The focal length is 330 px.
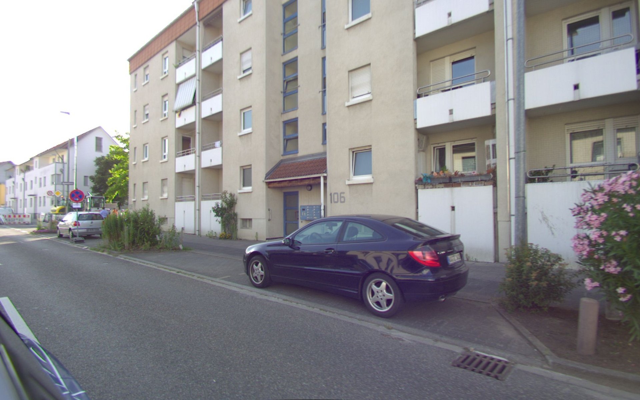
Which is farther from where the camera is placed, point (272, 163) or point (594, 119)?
point (272, 163)

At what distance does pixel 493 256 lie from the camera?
9065 mm

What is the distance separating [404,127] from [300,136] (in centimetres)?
567

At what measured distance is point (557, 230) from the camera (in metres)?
7.80

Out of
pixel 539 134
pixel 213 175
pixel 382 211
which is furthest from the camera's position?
pixel 213 175

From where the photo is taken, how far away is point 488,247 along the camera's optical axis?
8729 mm

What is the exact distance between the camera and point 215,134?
1971cm

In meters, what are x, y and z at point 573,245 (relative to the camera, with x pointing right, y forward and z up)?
(5.89, 7.59, -1.02)

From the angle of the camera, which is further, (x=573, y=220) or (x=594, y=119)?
(x=594, y=119)

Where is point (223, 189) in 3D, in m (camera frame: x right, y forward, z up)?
(-5.33, 19.39, 0.54)

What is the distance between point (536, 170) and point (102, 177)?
52.6m

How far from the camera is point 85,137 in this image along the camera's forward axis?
49.4 m

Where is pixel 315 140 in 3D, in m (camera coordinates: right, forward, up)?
(0.02, 14.31, 2.43)

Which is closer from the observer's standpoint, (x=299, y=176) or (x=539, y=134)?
(x=539, y=134)

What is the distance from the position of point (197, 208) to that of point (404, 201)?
1264cm

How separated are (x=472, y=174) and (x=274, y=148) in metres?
8.60

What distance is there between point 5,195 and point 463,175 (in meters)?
98.5

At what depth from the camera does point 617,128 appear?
8.11 meters

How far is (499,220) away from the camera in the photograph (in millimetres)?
8674

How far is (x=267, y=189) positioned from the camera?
15011 millimetres

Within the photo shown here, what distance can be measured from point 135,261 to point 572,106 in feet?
42.1

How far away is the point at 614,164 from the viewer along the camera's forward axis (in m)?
8.14

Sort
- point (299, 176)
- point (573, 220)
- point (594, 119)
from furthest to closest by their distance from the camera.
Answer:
point (299, 176), point (594, 119), point (573, 220)
